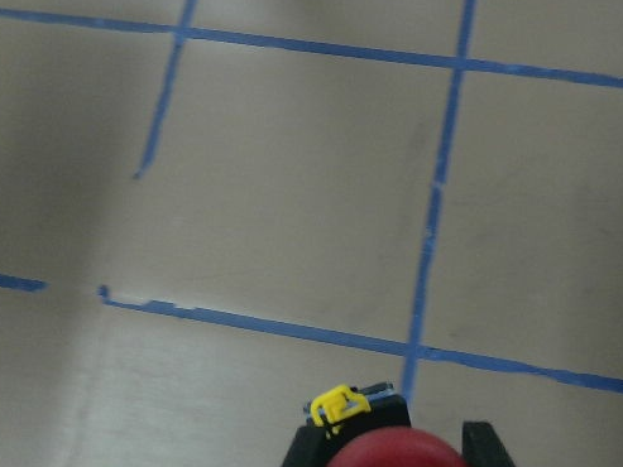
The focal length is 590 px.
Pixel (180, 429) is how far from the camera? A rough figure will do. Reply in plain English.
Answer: The camera is 18 inches from pixel (180, 429).
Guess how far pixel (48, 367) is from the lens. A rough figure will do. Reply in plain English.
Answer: Somewhere near 19 inches.
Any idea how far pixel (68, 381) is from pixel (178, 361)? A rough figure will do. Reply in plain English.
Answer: ~3 inches
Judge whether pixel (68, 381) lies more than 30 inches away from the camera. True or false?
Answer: False
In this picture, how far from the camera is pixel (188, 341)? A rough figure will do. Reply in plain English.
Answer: Roughly 18 inches.
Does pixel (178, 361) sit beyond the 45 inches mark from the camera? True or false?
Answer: False
